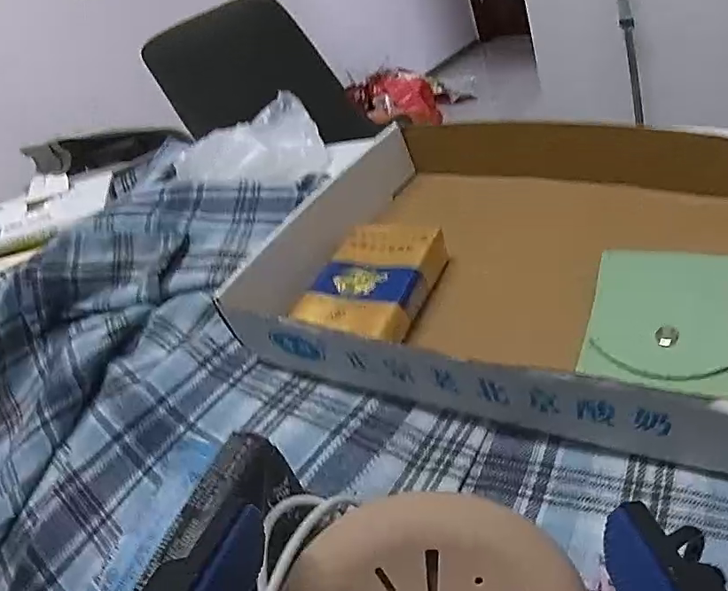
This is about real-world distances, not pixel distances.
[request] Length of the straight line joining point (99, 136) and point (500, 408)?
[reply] about 56.4 cm
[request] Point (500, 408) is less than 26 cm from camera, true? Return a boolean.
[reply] true
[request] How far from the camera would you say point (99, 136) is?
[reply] about 56.0 cm
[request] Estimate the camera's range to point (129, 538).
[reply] about 17.1 cm
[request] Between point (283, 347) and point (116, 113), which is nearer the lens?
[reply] point (283, 347)
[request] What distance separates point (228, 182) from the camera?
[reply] about 37.8 cm
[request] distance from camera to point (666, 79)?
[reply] about 109.8 cm
